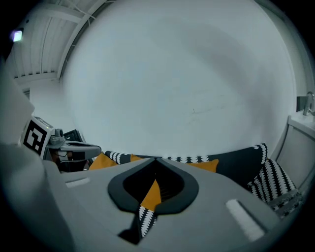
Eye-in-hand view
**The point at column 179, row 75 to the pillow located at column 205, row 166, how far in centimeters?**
47.8

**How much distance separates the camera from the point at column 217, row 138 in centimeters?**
36.9

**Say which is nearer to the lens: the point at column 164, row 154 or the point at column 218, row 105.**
point at column 218, row 105

